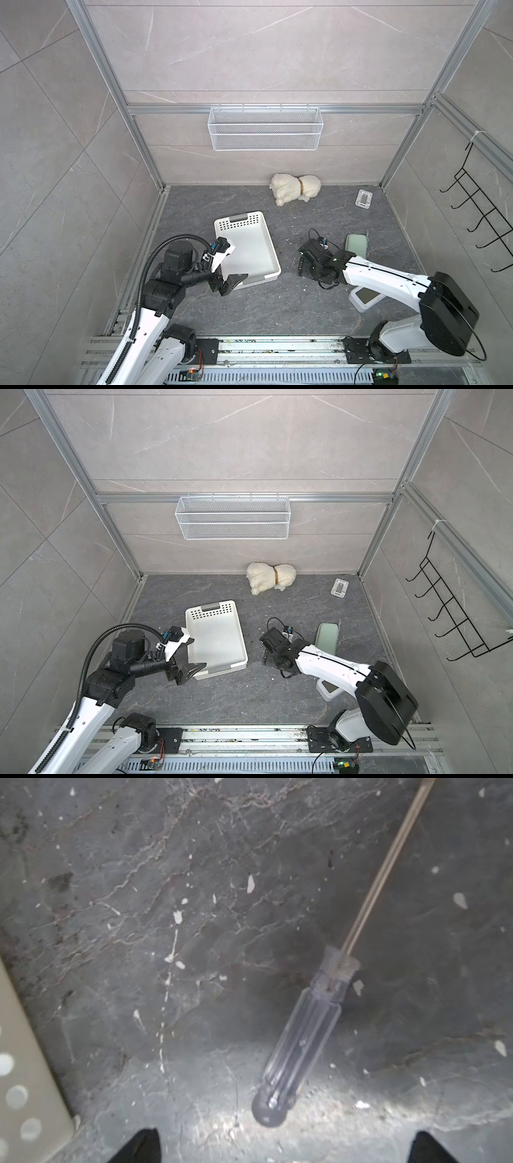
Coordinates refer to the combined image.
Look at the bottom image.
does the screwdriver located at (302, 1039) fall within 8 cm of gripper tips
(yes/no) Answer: Yes.
